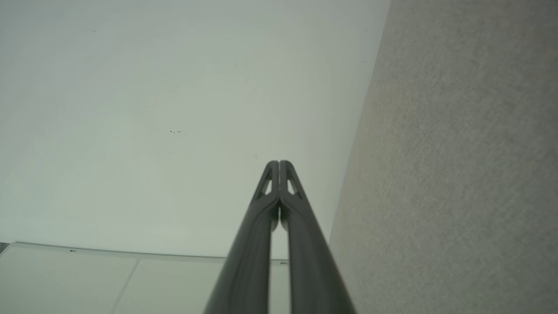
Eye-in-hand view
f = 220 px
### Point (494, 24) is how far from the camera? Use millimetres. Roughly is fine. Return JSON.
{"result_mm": 124}

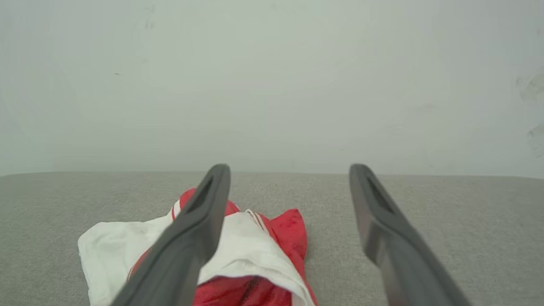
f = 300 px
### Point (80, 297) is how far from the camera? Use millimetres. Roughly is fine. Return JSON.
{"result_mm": 277}

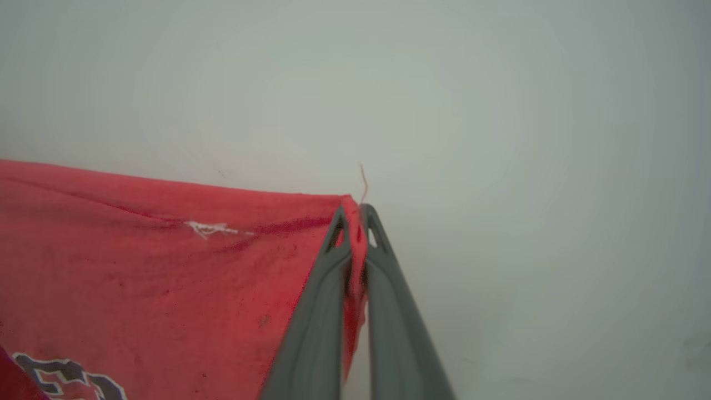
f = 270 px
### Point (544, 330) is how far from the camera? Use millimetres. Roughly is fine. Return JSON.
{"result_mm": 233}

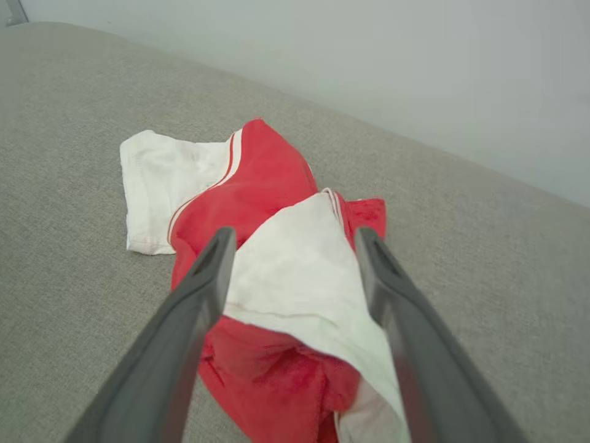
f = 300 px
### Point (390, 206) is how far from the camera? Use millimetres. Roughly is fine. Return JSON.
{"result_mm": 290}

